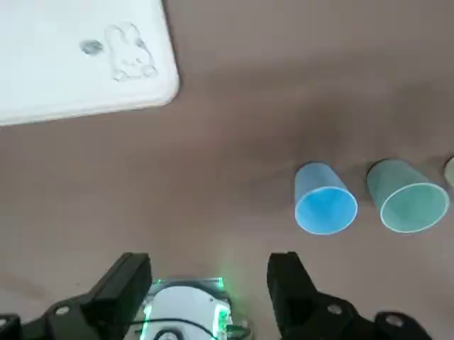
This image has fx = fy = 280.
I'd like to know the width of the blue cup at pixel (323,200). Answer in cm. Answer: Something like 7.3 centimeters.
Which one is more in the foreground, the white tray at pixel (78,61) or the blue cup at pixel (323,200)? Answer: The white tray, it seems.
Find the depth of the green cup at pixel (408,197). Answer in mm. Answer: Depth: 376 millimeters.
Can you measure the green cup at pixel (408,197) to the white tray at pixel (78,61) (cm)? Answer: It comes to 47.7 centimeters.
